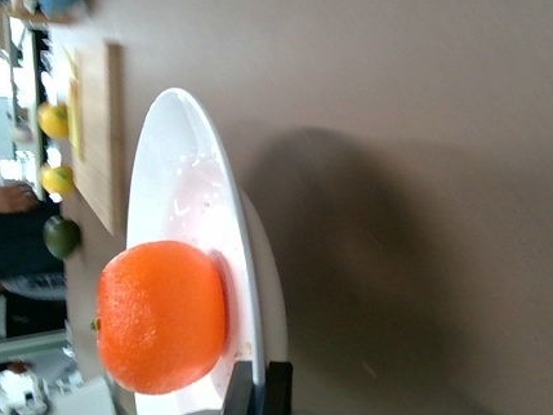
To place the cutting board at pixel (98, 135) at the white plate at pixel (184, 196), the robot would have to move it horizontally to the right in the image.
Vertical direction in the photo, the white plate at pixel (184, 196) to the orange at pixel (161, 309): down.
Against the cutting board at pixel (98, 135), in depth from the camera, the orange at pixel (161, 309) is closer.
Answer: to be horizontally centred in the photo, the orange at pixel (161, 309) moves right.
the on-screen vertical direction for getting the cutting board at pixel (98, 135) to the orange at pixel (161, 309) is down
